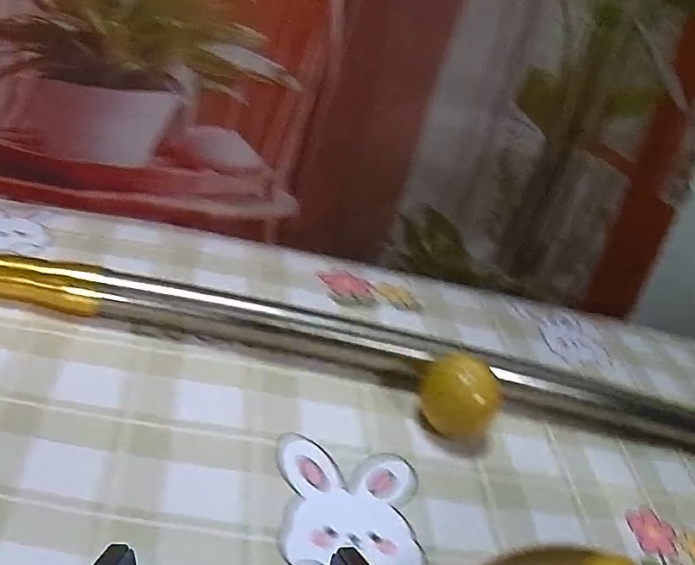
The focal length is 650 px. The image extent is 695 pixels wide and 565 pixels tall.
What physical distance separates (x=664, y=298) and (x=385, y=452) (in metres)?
1.026

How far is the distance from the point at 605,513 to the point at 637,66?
557 mm

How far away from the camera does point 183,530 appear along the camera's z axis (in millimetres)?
255

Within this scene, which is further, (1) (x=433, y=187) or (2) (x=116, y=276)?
(1) (x=433, y=187)

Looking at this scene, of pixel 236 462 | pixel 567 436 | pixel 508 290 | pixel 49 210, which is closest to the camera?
pixel 236 462

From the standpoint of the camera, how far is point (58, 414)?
0.289 meters

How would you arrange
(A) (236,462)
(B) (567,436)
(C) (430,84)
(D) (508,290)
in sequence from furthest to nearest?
(D) (508,290)
(C) (430,84)
(B) (567,436)
(A) (236,462)

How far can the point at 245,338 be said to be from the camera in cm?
38.0

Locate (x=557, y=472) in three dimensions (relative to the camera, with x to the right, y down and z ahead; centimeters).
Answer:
(13.5, 11.2, 37.8)

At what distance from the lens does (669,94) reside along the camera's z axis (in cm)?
71.9

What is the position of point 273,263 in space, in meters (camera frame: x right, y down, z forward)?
(-0.056, -0.015, 0.495)

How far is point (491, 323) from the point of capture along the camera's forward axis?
0.520 m

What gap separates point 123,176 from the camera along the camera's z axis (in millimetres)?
649

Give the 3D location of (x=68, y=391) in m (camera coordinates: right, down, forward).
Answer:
(-0.143, 0.054, 0.306)

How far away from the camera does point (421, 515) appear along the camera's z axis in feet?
1.017

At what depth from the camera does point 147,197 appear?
667mm

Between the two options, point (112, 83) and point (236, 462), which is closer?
point (236, 462)

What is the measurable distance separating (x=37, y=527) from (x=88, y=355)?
0.401ft

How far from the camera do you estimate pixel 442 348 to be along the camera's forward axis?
40.3 centimetres

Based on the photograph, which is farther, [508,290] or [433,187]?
[508,290]

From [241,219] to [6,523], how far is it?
510 mm

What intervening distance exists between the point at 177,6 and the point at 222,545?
0.509m

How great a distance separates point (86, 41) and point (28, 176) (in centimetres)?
16.1
